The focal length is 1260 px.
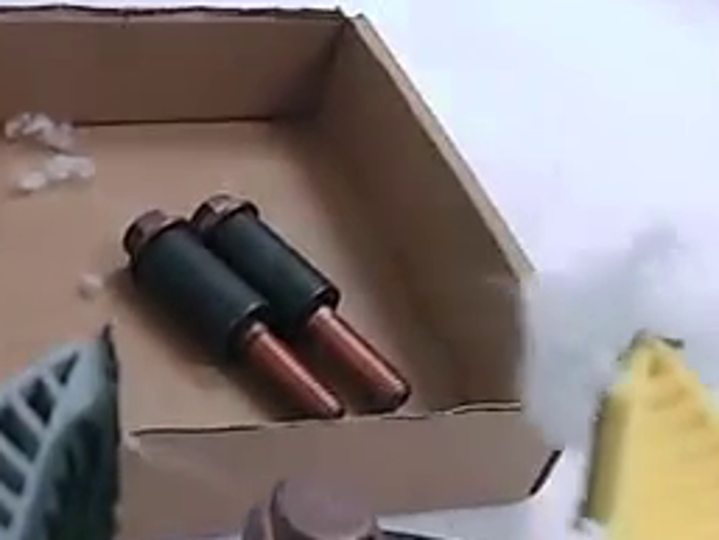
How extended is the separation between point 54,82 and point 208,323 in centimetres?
9.8

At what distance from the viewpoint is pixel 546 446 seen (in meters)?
0.301

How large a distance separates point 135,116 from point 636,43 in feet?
0.711

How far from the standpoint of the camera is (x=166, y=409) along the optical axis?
30.7 centimetres

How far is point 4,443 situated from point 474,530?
0.218 meters

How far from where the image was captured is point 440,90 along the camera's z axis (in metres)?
0.446

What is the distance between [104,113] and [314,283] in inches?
3.82

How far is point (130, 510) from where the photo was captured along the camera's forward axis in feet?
0.879

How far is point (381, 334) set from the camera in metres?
0.344

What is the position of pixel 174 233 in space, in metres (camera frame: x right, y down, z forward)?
(-0.048, -0.009, 0.328)

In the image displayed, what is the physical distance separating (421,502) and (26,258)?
119mm

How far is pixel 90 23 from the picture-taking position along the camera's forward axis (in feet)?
1.165

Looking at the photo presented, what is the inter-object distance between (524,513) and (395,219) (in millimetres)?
90

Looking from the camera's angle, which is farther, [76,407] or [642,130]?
[642,130]

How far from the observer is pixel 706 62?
0.503 m

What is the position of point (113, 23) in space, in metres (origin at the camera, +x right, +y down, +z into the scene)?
(-0.071, -0.071, 0.358)

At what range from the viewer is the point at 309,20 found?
0.383m

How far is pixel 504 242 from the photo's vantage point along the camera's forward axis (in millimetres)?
321

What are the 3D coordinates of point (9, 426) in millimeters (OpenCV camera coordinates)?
(-29, 13, 105)
